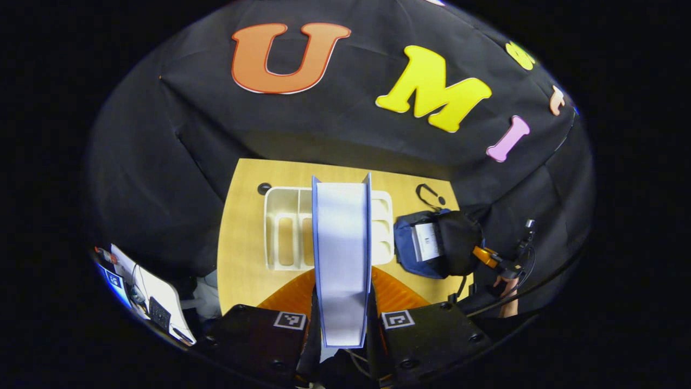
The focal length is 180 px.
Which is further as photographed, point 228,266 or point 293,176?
point 293,176

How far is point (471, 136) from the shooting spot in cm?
50.7

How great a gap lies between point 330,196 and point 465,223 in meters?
0.549

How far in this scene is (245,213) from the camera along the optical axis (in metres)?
0.496

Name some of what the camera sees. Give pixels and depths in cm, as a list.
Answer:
- bookshelf (280,232): 50.7 cm

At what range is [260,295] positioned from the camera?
37.9cm

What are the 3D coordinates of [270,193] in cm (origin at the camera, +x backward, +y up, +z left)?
(-39.9, 0.3, 18.6)

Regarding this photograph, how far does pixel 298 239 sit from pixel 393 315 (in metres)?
0.482

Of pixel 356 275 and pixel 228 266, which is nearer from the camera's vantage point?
pixel 356 275

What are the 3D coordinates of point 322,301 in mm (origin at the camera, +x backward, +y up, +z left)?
(-103, -89, 17)

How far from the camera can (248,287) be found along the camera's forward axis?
1.240 ft

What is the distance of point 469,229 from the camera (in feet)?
1.442

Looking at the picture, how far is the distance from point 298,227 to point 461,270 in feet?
1.892

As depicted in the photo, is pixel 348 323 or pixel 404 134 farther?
pixel 404 134

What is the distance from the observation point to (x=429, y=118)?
0.482 metres

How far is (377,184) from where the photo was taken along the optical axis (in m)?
0.740

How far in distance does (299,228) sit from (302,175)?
0.246 m

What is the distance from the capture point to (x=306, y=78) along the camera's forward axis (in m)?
0.355
